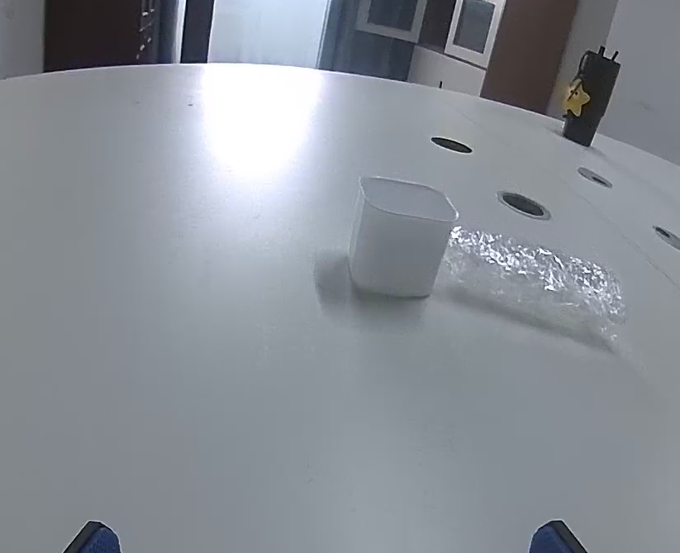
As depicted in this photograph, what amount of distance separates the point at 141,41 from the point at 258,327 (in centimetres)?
226.5

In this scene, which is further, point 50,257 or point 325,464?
point 50,257

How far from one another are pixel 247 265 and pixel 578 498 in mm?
240

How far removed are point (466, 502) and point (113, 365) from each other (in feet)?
0.592

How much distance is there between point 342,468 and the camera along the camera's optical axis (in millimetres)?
206

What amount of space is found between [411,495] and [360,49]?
3194 mm

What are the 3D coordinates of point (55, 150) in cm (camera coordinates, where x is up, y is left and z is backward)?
(15.2, 29.9, -47.8)

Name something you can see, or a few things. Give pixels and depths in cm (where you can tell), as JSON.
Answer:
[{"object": "white table", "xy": [69, 355], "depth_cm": 23.3}, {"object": "crumpled clear plastic wrapper", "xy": [542, 278]}, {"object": "yellow star", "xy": [576, 100], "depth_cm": 96.3}, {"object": "white square plastic cup", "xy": [401, 245], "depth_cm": 31.1}]

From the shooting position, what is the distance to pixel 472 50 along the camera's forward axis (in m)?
2.304

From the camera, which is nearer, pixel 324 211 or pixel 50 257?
pixel 50 257

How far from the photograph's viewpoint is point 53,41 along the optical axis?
1.828 m

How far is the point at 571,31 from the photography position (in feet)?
6.872

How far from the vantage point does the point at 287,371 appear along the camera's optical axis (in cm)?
25.1

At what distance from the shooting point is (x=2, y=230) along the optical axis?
0.327 metres

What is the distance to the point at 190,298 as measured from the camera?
289 mm

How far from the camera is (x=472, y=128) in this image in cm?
82.4

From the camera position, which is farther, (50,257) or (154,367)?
(50,257)

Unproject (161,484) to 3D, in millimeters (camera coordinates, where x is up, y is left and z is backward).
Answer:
(-81, 72, -181)
